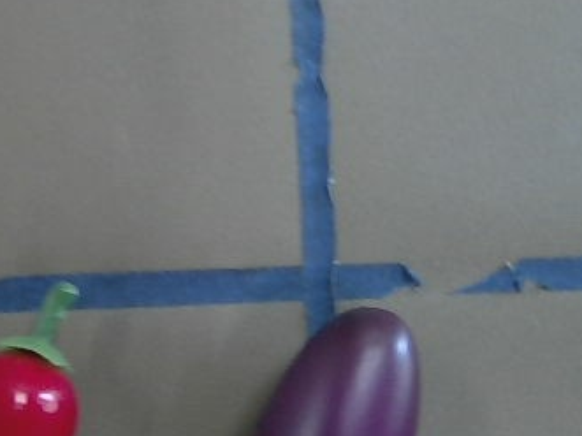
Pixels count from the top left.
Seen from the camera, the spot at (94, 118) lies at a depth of twenty-three centimetres.
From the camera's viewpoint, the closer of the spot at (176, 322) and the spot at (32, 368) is the spot at (32, 368).
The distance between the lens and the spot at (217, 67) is twenty-four centimetres.
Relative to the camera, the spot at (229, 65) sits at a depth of twenty-four centimetres.
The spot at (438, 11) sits twenty-five centimetres from the camera.
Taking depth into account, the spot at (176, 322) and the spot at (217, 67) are seven centimetres apart.
